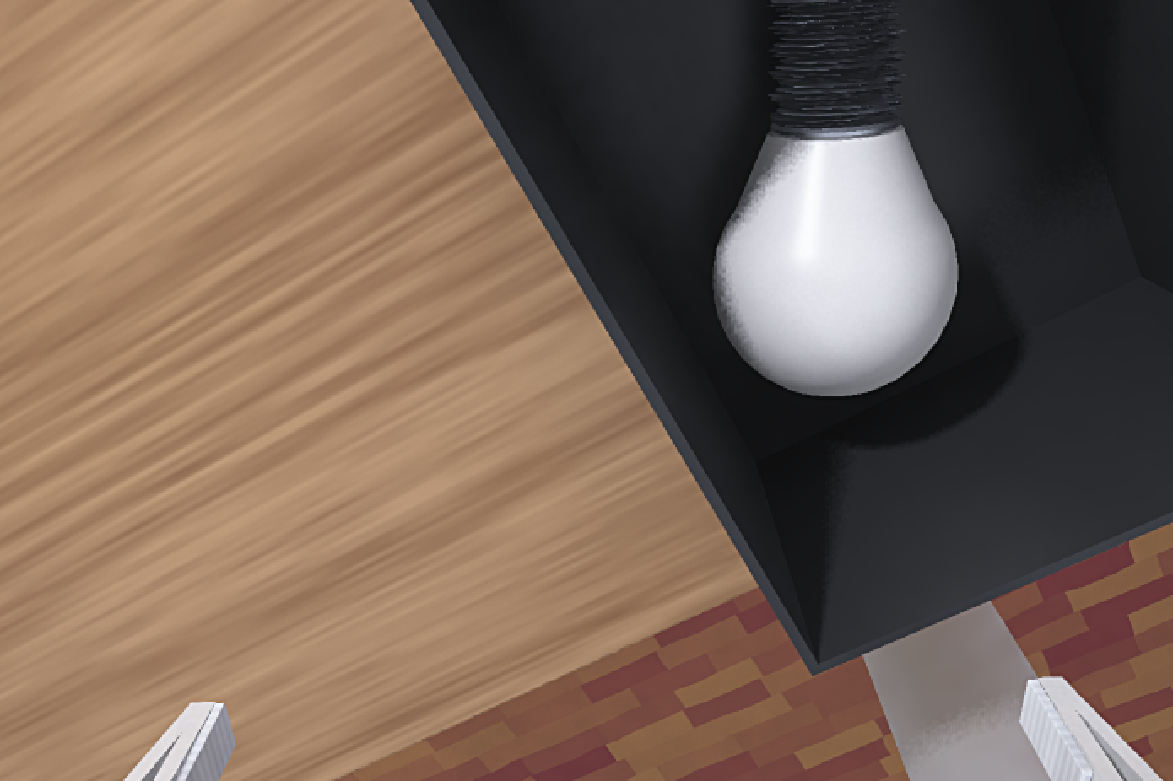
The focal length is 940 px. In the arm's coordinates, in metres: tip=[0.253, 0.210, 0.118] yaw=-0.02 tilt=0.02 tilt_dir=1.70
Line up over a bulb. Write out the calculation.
Bulb: at (836, 216)
Where the gripper would land: (617, 372)
Error right in the image ≈ 0.041 m
Error up in the image ≈ 0.049 m
Image right, in the arm's axes = (cos(yaw), sin(yaw)) = (cos(-0.02), sin(-0.02)) = (1.000, -0.020)
Image up, in the arm's axes = (-sin(yaw), cos(yaw)) = (0.020, 1.000)
Move = error right × image right + error up × image up = 0.041 × (1.000, -0.020) + 0.049 × (0.020, 1.000) = (0.042, 0.048) m
Target = tip + move = (0.253, 0.210) + (0.042, 0.048) = (0.295, 0.258) m
Distance to move = √(0.042² + 0.048²) = 0.064 m
Lined up before moving (within 0.02 m)? 0.064 ≥ 0.02, so no
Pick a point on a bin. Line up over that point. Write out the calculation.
Bin: at (1070, 309)
Where the gripper would land: (617, 372)
Error right in the image ≈ 0.110 m
Error up in the image ≈ 0.014 m
Image right, in the arm's axes = (cos(yaw), sin(yaw)) = (cos(-0.02), sin(-0.02)) = (1.000, -0.020)
Image up, in the arm's axes = (-sin(yaw), cos(yaw)) = (0.020, 1.000)
Move = error right × image right + error up × image up = 0.110 × (1.000, -0.020) + 0.014 × (0.020, 1.000) = (0.110, 0.012) m
Target = tip + move = (0.253, 0.210) + (0.110, 0.012) = (0.363, 0.222) m
Distance to move = √(0.110² + 0.012²) = 0.111 m
Lined up before moving (within 0.02 m)? 0.111 ≥ 0.02, so no
